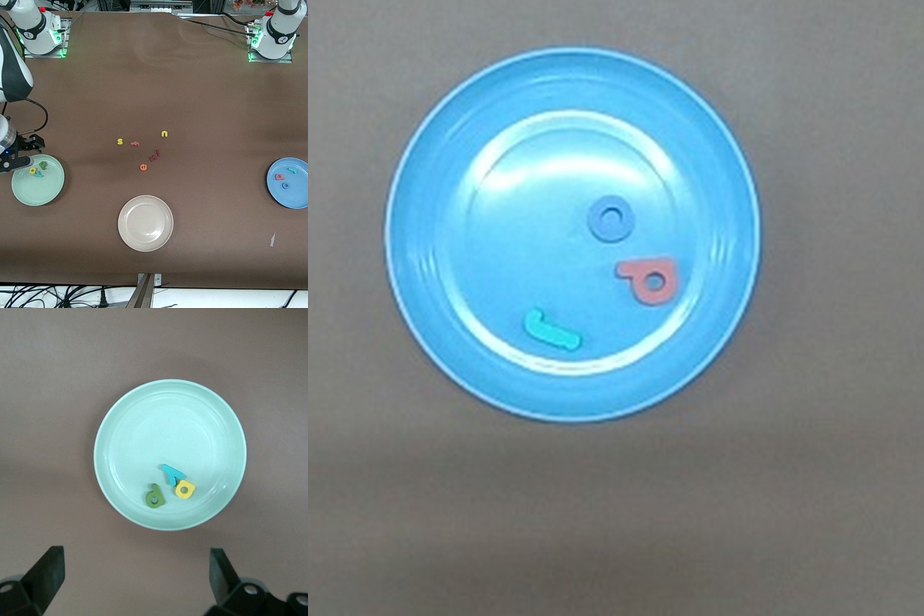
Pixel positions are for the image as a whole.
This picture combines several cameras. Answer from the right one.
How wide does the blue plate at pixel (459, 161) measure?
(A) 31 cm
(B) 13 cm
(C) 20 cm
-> C
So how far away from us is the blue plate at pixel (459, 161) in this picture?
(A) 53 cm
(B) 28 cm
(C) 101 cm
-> A
